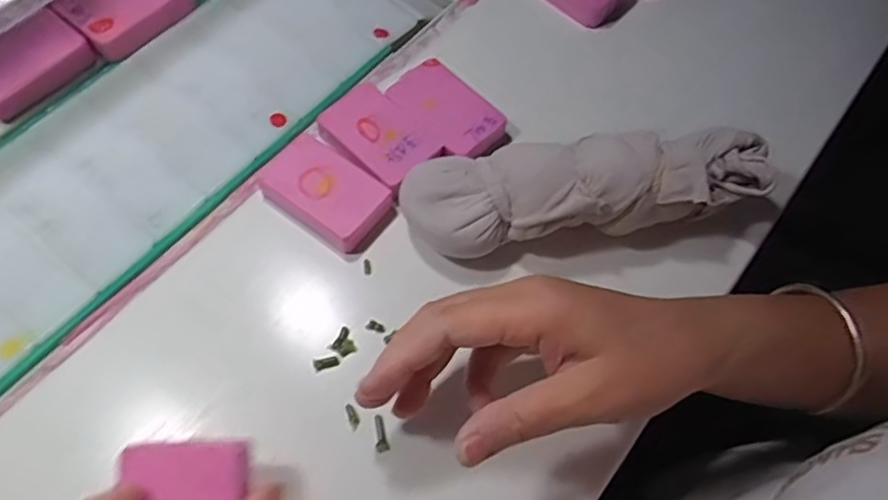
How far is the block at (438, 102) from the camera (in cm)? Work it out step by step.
Opposite edges: (410, 69), (493, 149)
Physical size: about 7.3 cm
Size in pixels = sqrt((493 - 410)^2 + (149 - 69)^2) = 115 px
Focal length: about 660 px
Depth = focal length * physical size / size in pixels = 660 * 7.3 / 115 = 41.9 cm
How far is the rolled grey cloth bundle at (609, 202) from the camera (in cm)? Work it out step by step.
Opposite edges: (401, 214), (768, 155)
Physical size: about 21.3 cm
Size in pixels = sqrt((768 - 401)^2 + (214 - 155)^2) = 372 px
Depth = focal length * physical size / size in pixels = 660 * 21.3 / 372 = 37.8 cm
